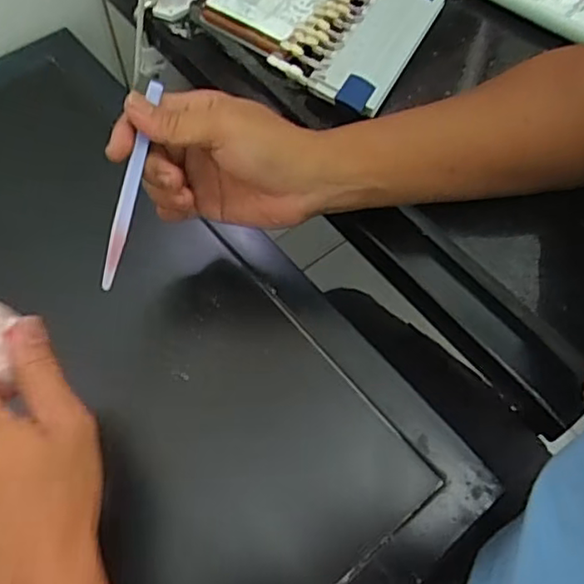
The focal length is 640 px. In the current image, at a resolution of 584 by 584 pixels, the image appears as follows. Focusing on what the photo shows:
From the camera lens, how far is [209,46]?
576 millimetres

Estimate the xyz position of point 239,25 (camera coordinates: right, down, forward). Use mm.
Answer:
(-45, -229, 538)

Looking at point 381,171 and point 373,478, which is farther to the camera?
point 373,478

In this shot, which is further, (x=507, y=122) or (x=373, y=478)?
(x=373, y=478)

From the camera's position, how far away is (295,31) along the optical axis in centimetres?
52.3

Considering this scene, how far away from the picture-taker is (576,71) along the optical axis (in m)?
0.433

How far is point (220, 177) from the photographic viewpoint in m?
0.449

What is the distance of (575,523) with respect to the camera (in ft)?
1.206

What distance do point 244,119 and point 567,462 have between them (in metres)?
0.290

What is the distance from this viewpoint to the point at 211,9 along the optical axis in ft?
1.784

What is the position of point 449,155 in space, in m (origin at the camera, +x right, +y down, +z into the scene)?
(0.107, -0.092, 0.425)

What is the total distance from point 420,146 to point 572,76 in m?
0.121

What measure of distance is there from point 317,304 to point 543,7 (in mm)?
340

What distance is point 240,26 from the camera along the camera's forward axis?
0.539 m

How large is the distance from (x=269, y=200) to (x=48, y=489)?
0.221m

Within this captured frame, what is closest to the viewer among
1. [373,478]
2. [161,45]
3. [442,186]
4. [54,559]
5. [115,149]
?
[54,559]

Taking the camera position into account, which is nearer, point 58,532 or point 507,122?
point 58,532

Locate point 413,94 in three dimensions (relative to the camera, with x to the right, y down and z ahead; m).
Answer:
(0.104, -0.168, 0.533)

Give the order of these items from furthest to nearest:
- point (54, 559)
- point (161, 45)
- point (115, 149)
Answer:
point (161, 45), point (115, 149), point (54, 559)

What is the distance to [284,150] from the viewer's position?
1.355ft

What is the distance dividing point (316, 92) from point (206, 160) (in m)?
0.123

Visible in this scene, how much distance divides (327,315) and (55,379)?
22.2cm

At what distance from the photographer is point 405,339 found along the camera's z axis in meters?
0.720
